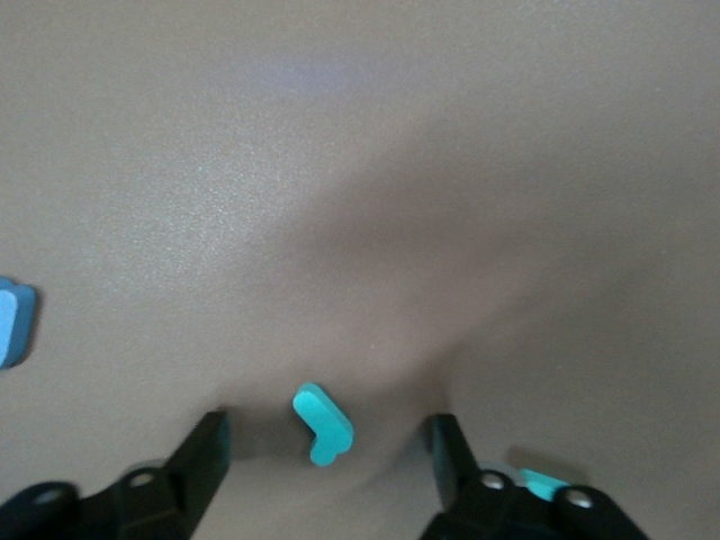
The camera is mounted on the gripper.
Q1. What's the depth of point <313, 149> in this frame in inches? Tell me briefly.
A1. The range from the camera to point <313, 149> is 5.5 inches.

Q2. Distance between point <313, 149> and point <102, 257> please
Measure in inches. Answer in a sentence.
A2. The real-world distance between point <313, 149> and point <102, 257> is approximately 3.2 inches.

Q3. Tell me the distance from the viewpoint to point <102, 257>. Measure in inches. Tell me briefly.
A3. Point <102, 257> is at a depth of 5.8 inches.

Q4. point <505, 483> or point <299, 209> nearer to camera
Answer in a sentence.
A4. Comparing how far point <505, 483> and point <299, 209> are from the camera, the nearer is point <505, 483>.

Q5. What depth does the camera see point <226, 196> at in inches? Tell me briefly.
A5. Judging by eye, point <226, 196> is 5.7 inches from the camera.

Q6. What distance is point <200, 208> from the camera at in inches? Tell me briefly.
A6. Point <200, 208> sits 5.7 inches from the camera.

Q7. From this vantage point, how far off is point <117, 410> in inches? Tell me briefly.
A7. Point <117, 410> appears at a camera distance of 6.1 inches.

